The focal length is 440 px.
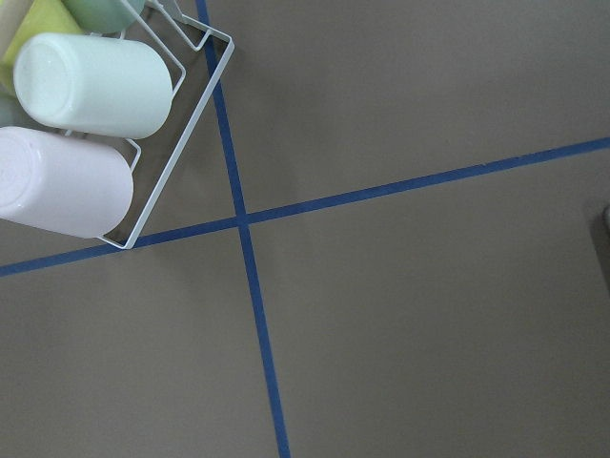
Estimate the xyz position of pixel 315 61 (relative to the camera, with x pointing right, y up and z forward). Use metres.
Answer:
(0.009, 0.166, 0.432)

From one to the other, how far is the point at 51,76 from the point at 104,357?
26.1 centimetres

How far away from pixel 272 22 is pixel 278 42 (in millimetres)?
22

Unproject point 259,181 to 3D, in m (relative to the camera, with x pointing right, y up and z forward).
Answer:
(-0.044, 0.048, 0.426)

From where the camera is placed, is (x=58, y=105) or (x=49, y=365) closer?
(x=58, y=105)

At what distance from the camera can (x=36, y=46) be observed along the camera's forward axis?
10.84 inches

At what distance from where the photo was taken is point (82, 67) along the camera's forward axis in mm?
275

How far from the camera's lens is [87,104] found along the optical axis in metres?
0.28

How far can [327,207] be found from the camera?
0.42m

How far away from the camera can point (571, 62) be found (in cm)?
42.0

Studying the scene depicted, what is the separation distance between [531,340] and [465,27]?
11.87 inches

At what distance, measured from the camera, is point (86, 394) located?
16.46 inches

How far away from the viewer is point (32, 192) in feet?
0.88

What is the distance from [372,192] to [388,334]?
13.3cm

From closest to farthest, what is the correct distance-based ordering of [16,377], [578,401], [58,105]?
1. [58,105]
2. [578,401]
3. [16,377]

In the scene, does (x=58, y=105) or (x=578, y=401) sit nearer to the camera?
(x=58, y=105)

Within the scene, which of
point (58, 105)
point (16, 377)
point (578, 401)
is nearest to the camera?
point (58, 105)

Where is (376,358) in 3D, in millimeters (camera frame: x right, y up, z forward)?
(65, -117, 408)

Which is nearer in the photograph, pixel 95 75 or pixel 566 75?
pixel 95 75

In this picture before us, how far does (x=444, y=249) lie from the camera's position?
413 millimetres

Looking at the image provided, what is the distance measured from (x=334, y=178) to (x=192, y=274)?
0.534ft

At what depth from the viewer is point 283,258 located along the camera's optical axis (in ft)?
1.38

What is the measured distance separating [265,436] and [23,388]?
0.24 m
